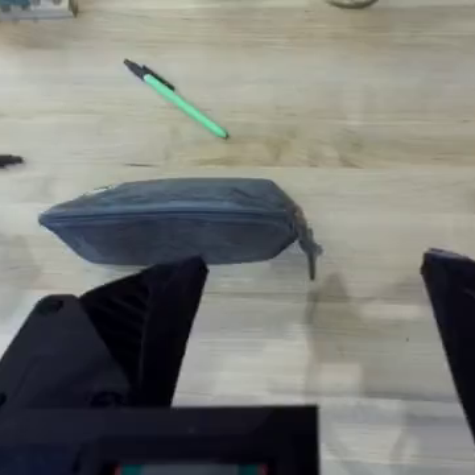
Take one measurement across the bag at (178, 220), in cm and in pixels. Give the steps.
True size ≈ 23.7 cm
Edge pixels: (45, 211), (310, 230)
Size in pixels = √((310 − 45)² + (230 − 211)²) = 266 px
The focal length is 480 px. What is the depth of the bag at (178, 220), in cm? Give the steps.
Depth = focal length × true size ÷ size in pixels = 480 × 23.7 ÷ 266 = 42.8 cm
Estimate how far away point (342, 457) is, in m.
0.450
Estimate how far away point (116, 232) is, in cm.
41.7
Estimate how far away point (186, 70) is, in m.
0.529
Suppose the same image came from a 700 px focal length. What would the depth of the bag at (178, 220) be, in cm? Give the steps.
Depth = focal length × true size ÷ size in pixels = 700 × 23.7 ÷ 266 = 62.4 cm
